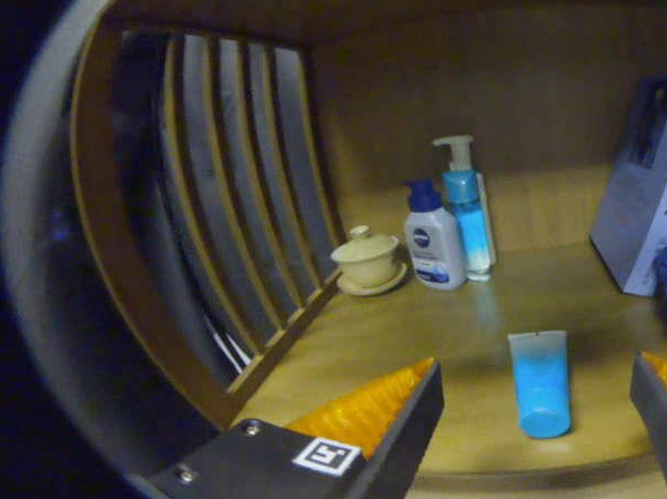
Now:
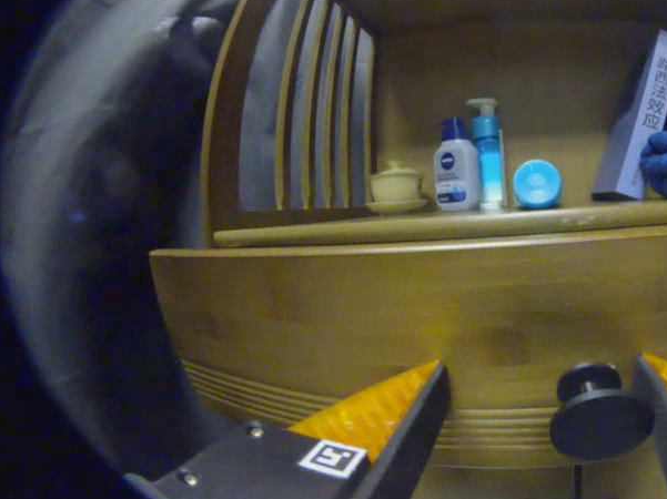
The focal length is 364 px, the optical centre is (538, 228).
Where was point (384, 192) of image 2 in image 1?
[358, 278]
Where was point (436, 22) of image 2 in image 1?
[379, 21]
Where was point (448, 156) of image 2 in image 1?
[421, 233]
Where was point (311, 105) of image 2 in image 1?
[238, 217]
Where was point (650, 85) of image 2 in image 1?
out of view
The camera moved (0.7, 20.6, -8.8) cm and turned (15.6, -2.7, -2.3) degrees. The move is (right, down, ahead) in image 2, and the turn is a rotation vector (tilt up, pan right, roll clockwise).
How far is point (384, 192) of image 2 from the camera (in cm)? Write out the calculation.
In image 1: (358, 278)
Lens distortion: too large to triangulate
Depth by eye ≈ 44.0 cm
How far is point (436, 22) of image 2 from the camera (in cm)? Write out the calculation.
In image 1: (379, 21)
Lens distortion: too large to triangulate
Depth by eye ≈ 49.9 cm
